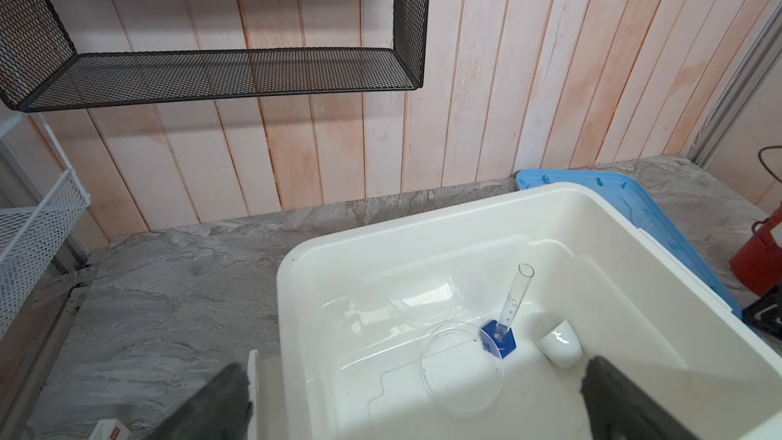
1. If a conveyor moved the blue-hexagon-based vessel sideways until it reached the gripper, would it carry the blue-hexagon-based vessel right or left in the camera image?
left
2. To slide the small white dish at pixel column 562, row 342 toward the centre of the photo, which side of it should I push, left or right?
right
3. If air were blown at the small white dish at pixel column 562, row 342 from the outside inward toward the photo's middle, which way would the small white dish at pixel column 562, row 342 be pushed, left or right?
left
